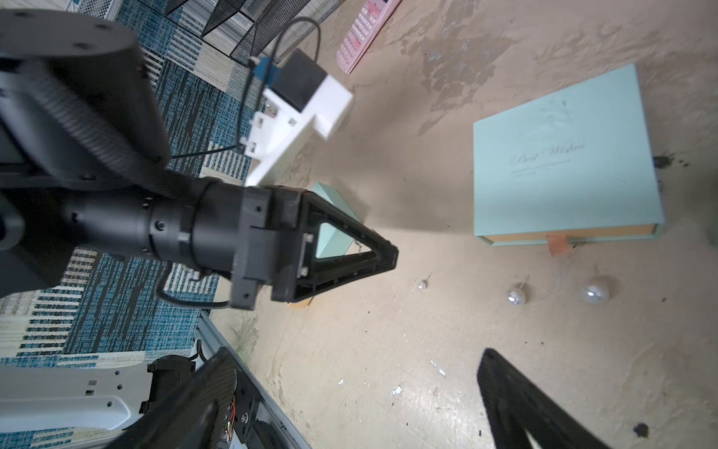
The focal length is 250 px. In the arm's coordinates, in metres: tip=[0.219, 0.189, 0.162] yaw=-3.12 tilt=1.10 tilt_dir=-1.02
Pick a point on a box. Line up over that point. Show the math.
Box: pixel (564, 173)
Where the gripper would land: (495, 354)
Offset right in the image ~ 0.074 m
Offset up in the image ~ 0.101 m
Image right, in the arm's axes = (cos(yaw), sin(yaw)) = (cos(-3.12), sin(-3.12)) = (-1.000, -0.022)
Image up, in the arm's axes = (-sin(yaw), cos(yaw)) = (0.022, -1.000)
Move = offset right * image right + offset up * image up = 0.074 * (-1.000, -0.022) + 0.101 * (0.022, -1.000) = (-0.072, -0.103) m
New position = tip + move = (0.219, 0.189) + (-0.072, -0.103) = (0.147, 0.086) m
Length of the move = sqrt((-0.072)**2 + (-0.103)**2) = 0.126 m
Lined up already (within 0.02 m)? 0.126 >= 0.02, so no
